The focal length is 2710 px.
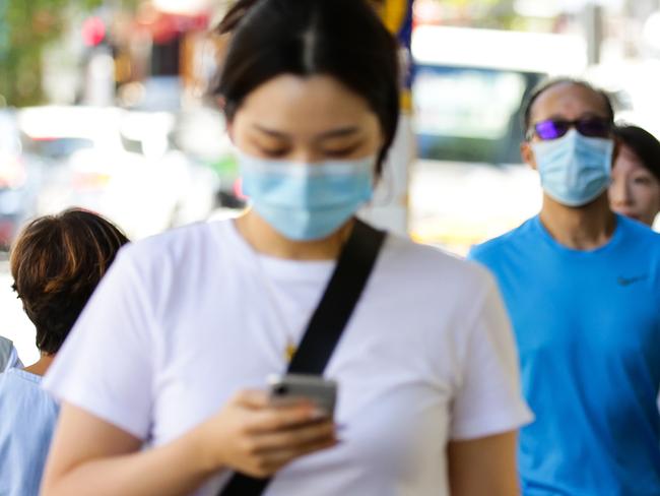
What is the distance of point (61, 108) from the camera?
43411 millimetres

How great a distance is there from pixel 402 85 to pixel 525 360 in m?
2.79

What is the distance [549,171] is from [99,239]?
1.99 m

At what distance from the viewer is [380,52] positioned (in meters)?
4.41

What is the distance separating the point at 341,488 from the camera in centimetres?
421

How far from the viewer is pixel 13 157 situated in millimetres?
35073

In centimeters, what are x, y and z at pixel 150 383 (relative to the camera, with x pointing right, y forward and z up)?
(-29, 433, -22)

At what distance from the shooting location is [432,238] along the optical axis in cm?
2832

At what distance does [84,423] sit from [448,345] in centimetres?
60

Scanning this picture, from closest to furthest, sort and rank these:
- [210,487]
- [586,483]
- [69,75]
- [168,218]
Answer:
[210,487] → [586,483] → [168,218] → [69,75]

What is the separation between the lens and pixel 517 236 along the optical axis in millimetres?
7914

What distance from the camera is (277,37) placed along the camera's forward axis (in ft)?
14.1

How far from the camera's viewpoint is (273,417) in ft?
12.6

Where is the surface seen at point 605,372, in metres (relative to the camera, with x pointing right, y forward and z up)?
(0.75, 7.37, -0.34)

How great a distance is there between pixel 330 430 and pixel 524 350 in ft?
11.8

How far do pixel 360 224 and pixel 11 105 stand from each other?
53153 millimetres

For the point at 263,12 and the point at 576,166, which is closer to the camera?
the point at 263,12

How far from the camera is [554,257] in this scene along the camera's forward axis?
7.78 meters

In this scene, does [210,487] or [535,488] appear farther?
[535,488]

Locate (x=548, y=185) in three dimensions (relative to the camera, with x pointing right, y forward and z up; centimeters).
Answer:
(66, 814, 19)

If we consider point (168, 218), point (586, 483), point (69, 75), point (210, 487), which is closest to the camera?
point (210, 487)

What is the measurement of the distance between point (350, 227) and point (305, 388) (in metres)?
0.77
